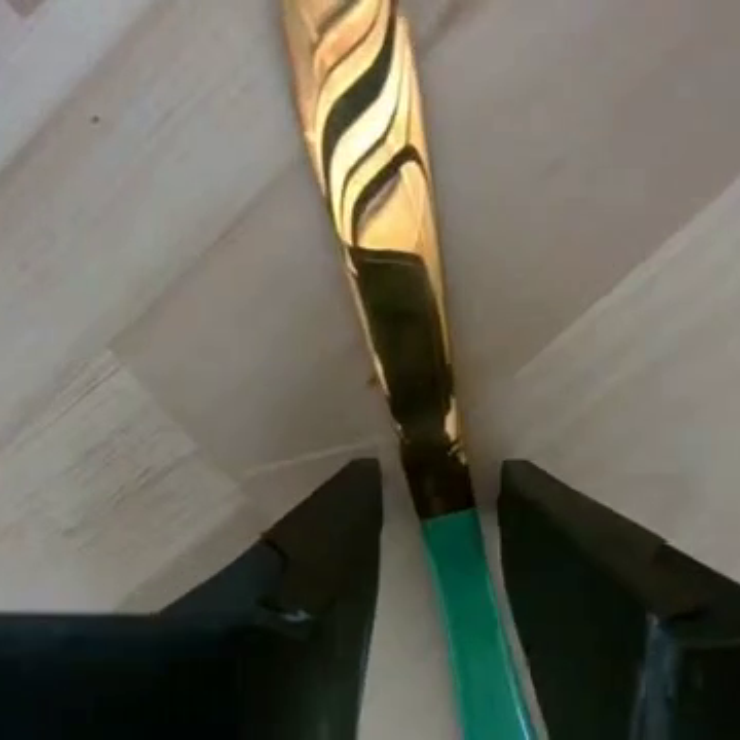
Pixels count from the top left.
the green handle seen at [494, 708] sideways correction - 1 centimeter to the right.
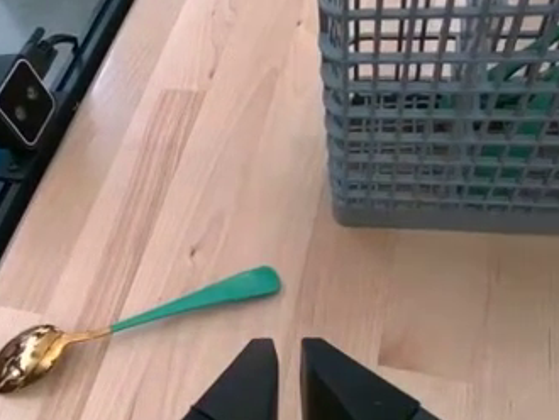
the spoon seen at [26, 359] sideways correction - 12 centimeters to the left.
